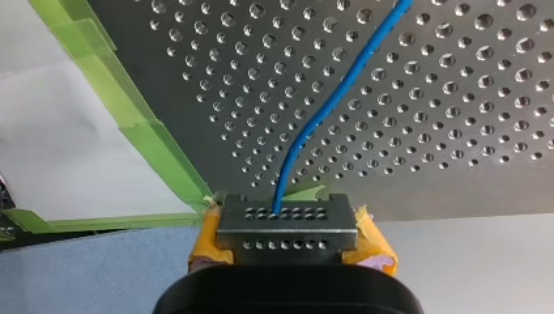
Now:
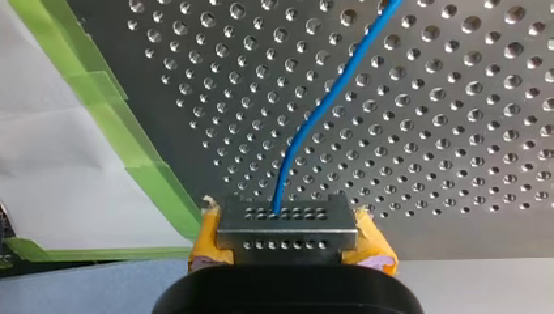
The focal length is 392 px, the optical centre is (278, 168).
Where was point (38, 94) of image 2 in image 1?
[25, 50]
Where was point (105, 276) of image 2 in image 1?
[107, 246]
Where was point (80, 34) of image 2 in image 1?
out of view
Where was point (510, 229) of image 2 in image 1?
[521, 182]
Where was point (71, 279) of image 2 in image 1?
[73, 250]
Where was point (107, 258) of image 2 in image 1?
[108, 228]
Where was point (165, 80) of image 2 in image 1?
[154, 26]
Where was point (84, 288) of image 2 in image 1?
[86, 259]
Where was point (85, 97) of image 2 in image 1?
[73, 50]
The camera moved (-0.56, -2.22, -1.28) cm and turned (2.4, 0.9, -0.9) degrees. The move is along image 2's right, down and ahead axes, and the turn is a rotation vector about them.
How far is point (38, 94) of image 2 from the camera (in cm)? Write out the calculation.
Same point in image 1: (25, 50)
Lens distortion: small
Without the rotation = (25, 50) rotated by (-2.4, -0.9, 0.9) degrees = (21, 63)
Shift in y = 63 - 94 = -31 px
Pixels from centre = 63 - 168 = -105 px
Depth = (focal length * move down - pixels from centre * move ahead) / shift = (392 * (-2.22) - (-105) * (-1.28)) / (-31) = (-870.24 - 134.4) / (-31) = -1004.64 / (-31) = 32.4 cm
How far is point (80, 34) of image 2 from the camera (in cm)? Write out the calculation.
Same point in image 1: out of view, so can't triangulate
Depth ≈ 26.3 cm
